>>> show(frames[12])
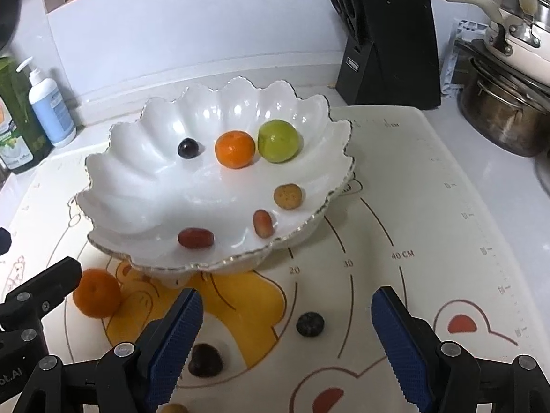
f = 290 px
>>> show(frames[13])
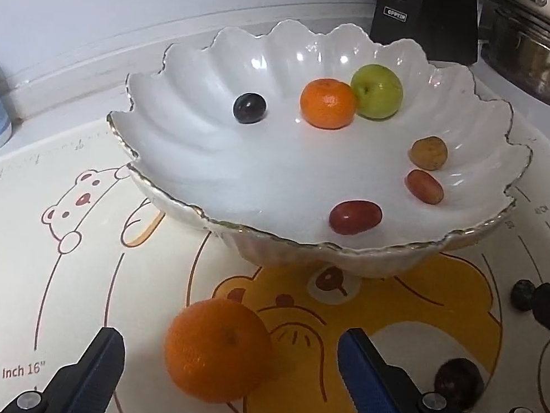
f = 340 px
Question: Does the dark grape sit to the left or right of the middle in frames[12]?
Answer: Left.

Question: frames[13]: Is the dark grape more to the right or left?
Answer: Right.

